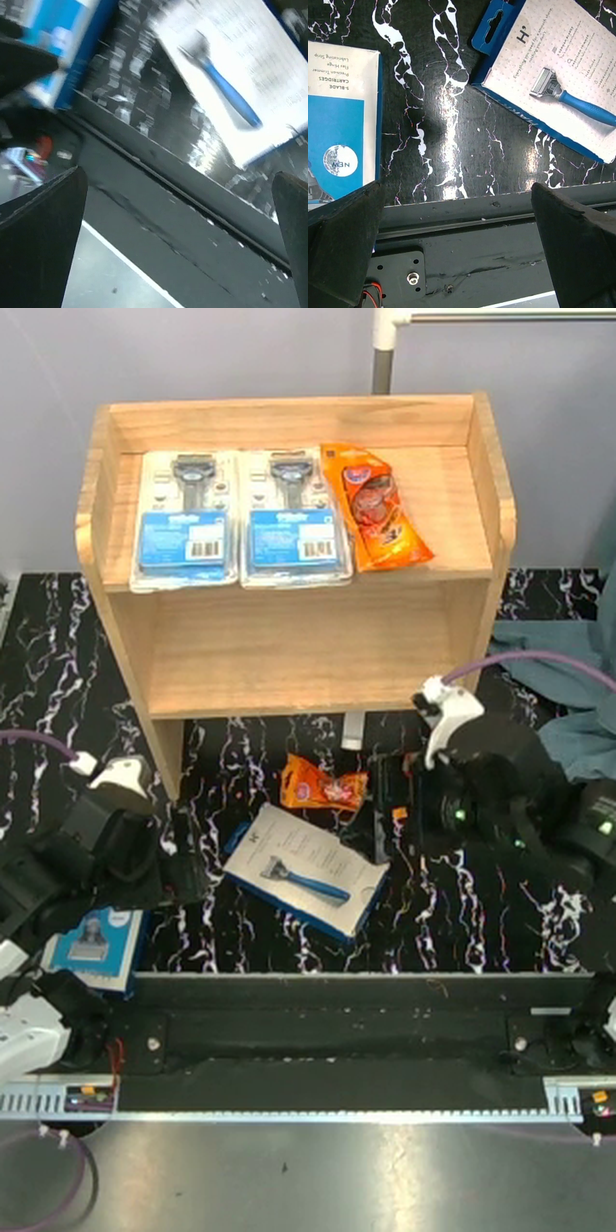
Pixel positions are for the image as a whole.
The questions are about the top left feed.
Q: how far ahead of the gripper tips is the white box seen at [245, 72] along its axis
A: Roughly 18.0cm ahead of the tips.
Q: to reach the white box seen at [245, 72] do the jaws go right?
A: yes
